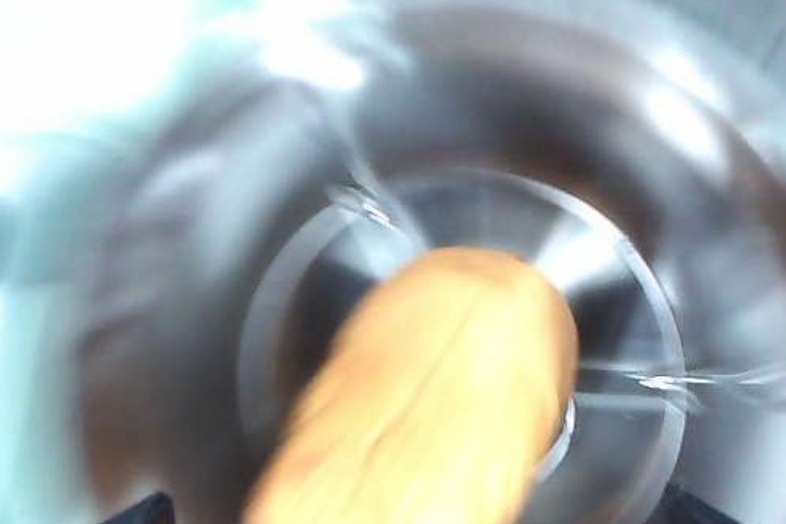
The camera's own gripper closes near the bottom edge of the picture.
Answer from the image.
how far left-right is the potato located at (393, 488) relative to the hand
Answer in inches. Leave out the unit. Count right as positive. -0.2
How much farther forward along the gripper's axis is the potato located at (393, 488) than the fingertips (inches)? Leave out the unit. 0.7
